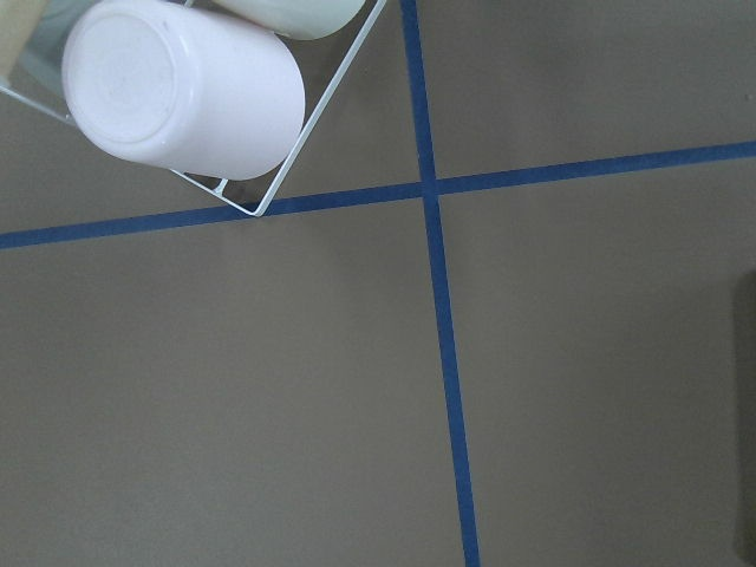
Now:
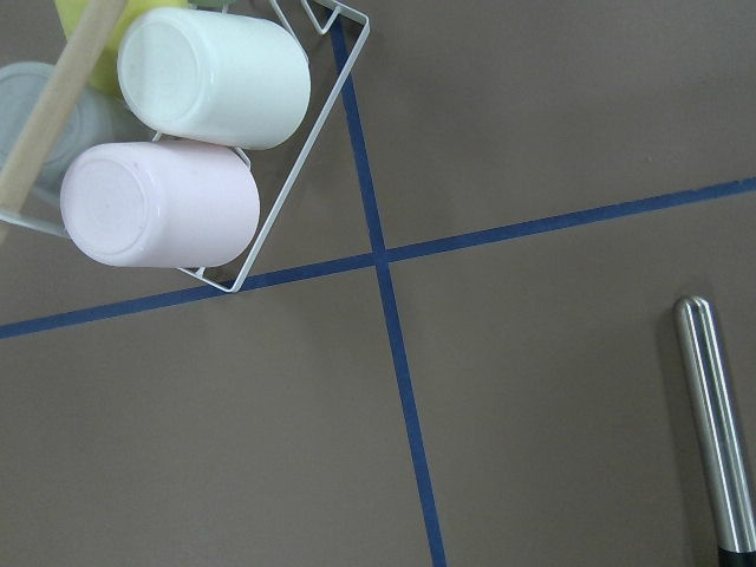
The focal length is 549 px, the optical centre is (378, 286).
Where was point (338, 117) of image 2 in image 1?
[391, 18]
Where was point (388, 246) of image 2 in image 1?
[439, 175]
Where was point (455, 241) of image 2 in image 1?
[517, 176]
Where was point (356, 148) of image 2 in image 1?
[410, 56]
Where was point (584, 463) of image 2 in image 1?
[637, 435]
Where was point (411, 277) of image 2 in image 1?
[463, 213]
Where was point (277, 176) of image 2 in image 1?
[315, 82]
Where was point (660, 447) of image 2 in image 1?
[723, 423]
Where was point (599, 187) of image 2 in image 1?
[689, 125]
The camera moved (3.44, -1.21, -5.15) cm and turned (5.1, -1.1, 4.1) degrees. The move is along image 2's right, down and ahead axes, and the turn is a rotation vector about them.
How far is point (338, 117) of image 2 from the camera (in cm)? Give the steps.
Same point in image 1: (391, 18)
Lens distortion: small
Corrected for the turn = (391, 18) rotated by (-5.1, 1.1, -4.1) degrees = (384, 75)
Disparity in x = 384 - 338 = 46 px
Pixels from centre = 384 - 378 = 6 px
Depth = (focal length × move right - pixels from centre × move ahead) / disparity = (549 × 3.44 - 6 × (-5.15)) / 46 = (1888.56 - (-30.9)) / 46 = 1919.46 / 46 = 41.7 cm
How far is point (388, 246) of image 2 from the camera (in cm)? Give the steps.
Same point in image 1: (439, 175)
Lens distortion: small
Corrected for the turn = (439, 175) rotated by (-5.1, 1.1, -4.1) degrees = (442, 220)
Disparity in x = 442 - 388 = 54 px
Pixels from centre = 442 - 378 = 64 px
Depth = (focal length × move right - pixels from centre × move ahead) / disparity = (549 × 3.44 - 64 × (-5.15)) / 54 = (1888.56 - (-329.6)) / 54 = 2218.16 / 54 = 41.1 cm
